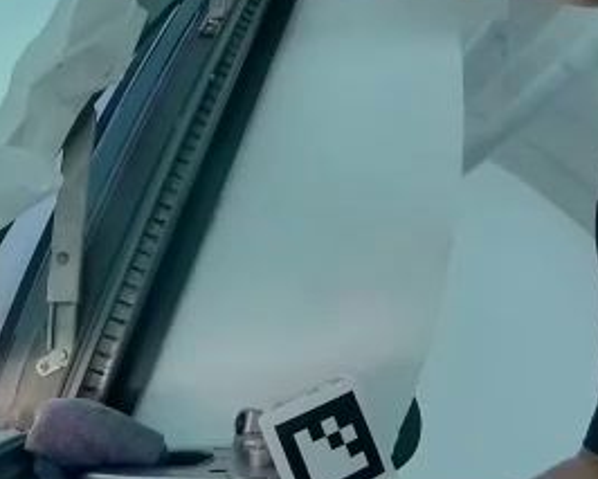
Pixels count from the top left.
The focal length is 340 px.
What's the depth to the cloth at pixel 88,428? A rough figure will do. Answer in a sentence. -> The depth of the cloth at pixel 88,428 is 155 millimeters.
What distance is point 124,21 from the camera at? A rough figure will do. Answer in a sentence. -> From where the picture was taken, point 124,21 is about 284 millimeters away.
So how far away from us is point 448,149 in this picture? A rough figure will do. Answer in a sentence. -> The picture puts point 448,149 at a depth of 451 millimeters.
